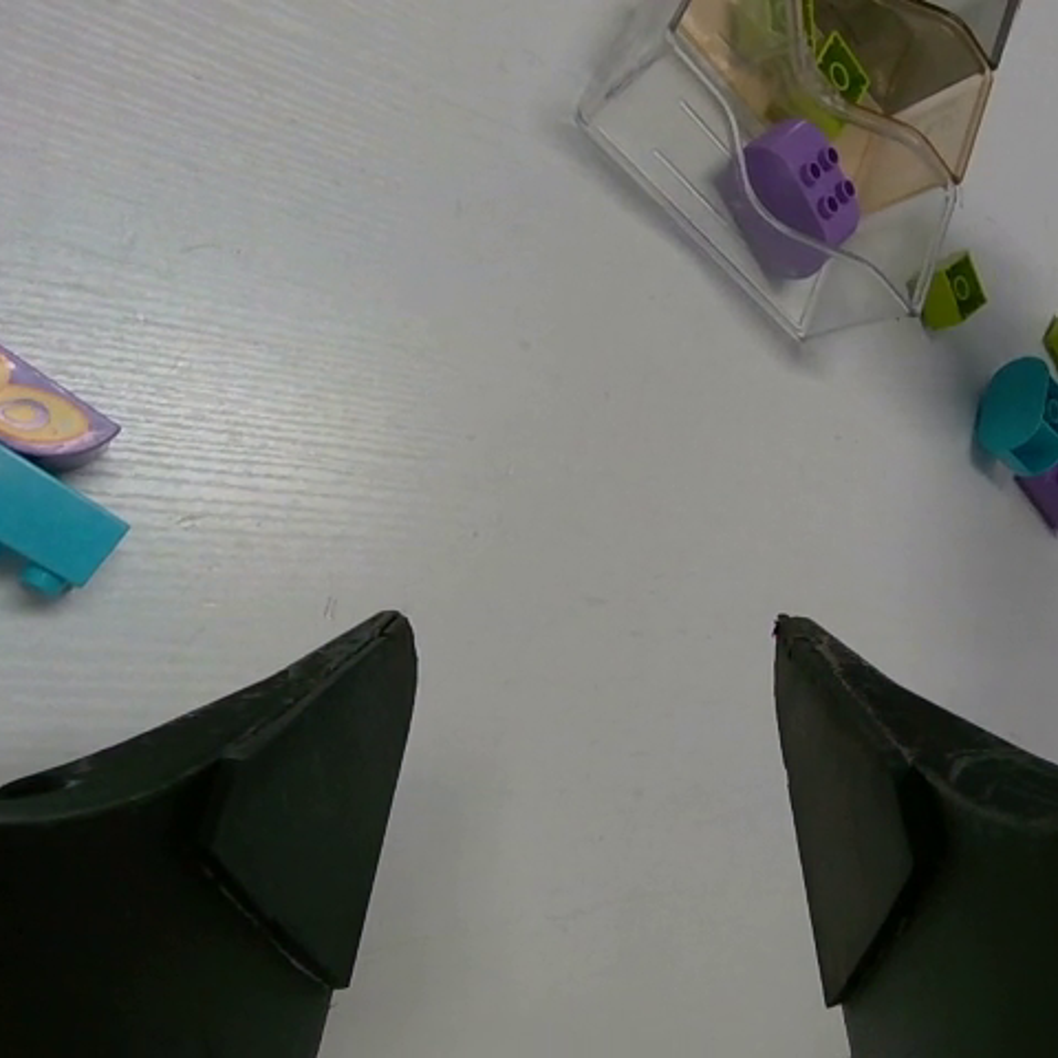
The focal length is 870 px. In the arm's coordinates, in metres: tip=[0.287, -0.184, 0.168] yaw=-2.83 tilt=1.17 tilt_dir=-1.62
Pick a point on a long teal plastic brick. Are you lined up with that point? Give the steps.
Long teal plastic brick: pixel (9, 505)
Going straight down, the gripper lands at: (292, 650)
Gap right in the image ≈ -0.079 m
Gap up in the image ≈ 0.032 m
Image right, in the arm's axes = (cos(yaw), sin(yaw)) = (cos(-2.83), sin(-2.83)) = (-0.952, -0.307)
Image up, in the arm's axes = (-sin(yaw), cos(yaw)) = (0.307, -0.952)
Move = gap right × image right + gap up × image up = -0.079 × (-0.952, -0.307) + 0.032 × (0.307, -0.952) = (0.085, -0.006) m
Goal = tip + move = (0.287, -0.184) + (0.085, -0.006) = (0.372, -0.190) m
Length of the move = √(0.085² + (-0.006)²) = 0.085 m
Lined up (within 0.02 m)? 0.085 ≥ 0.02, so no
